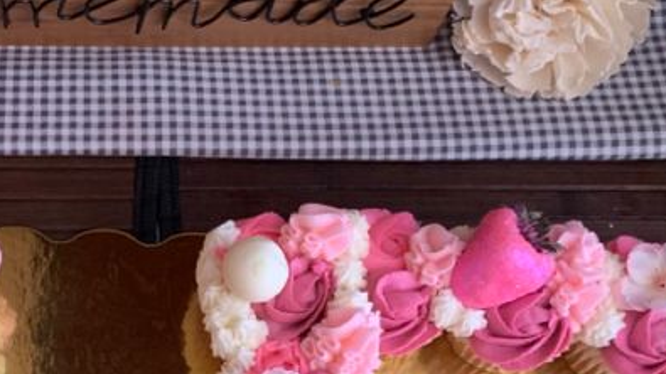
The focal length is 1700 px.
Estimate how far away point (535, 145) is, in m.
0.74
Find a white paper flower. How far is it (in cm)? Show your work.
Pixel: (548, 7)
Opposite edges: (456, 9), (651, 7)
Apparent size = √((651 - 456)² + (9 - 7)²) = 195 px
Real size ≈ 8.5 cm
Distance from the camera = focal length · real size / apparent size = 1700 · 8.5 / 195 = 74.1 cm
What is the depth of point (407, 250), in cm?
68.4
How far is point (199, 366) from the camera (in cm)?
69.0
